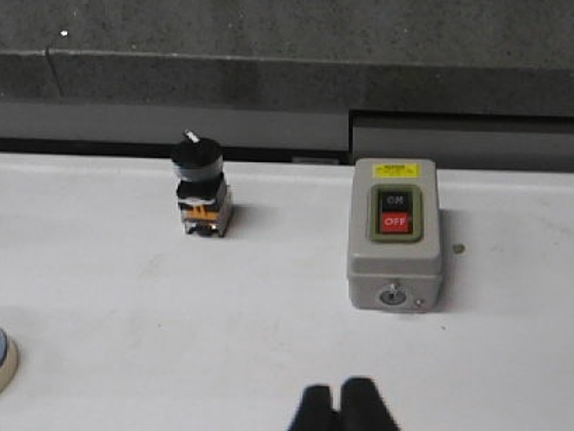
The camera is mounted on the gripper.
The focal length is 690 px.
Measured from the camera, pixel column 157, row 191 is 54.9 cm away.
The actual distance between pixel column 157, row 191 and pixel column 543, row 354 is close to 31.1 cm.
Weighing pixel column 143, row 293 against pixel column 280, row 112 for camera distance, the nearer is pixel column 143, row 293.
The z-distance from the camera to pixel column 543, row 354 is 40.7 cm.
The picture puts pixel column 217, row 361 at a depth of 42.2 cm.
